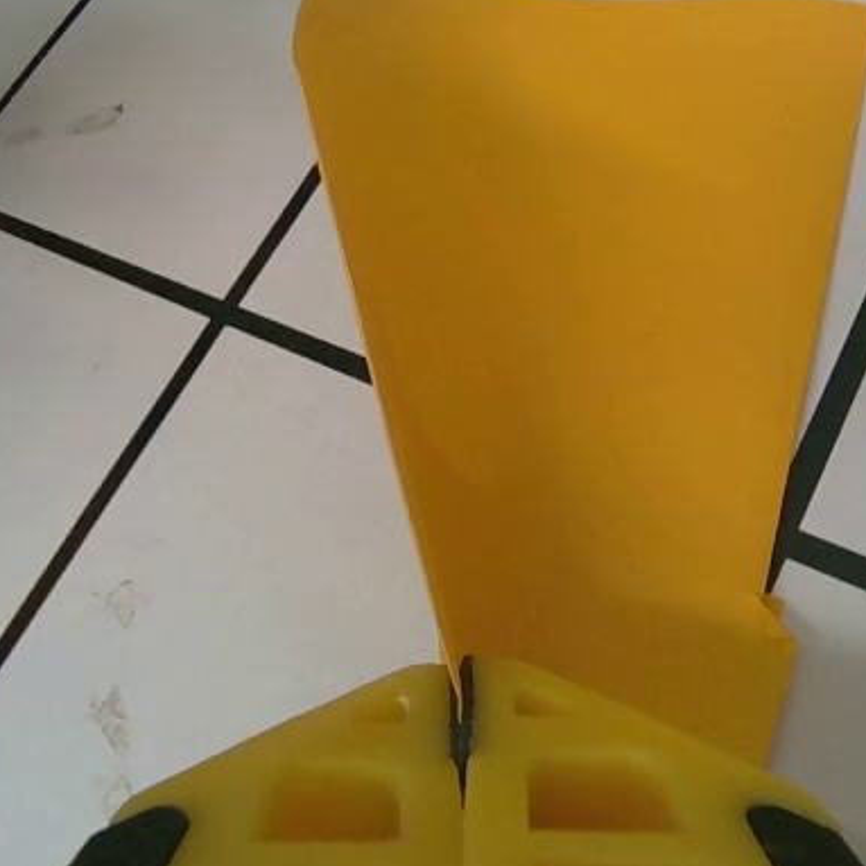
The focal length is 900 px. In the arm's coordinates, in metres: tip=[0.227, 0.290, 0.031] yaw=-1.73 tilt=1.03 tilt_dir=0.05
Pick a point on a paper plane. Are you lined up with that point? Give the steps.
Paper plane: pixel (604, 286)
Going straight down, the gripper lands at: (522, 745)
Error right in the picture ≈ 0.017 m
Error up in the picture ≈ 0.064 m
Picture right, in the arm's axes = (cos(yaw), sin(yaw)) = (cos(-1.73), sin(-1.73)) = (-0.159, -0.987)
Picture up, in the arm's axes = (-sin(yaw), cos(yaw)) = (0.987, -0.159)
Move = error right × picture right + error up × picture up = 0.017 × (-0.159, -0.987) + 0.064 × (0.987, -0.159) = (0.060, -0.027) m
New position = tip + move = (0.227, 0.290) + (0.060, -0.027) = (0.287, 0.263) m
Length of the move = √(0.060² + (-0.027)²) = 0.066 m
Lined up (within 0.02 m)? 0.066 ≥ 0.02, so no
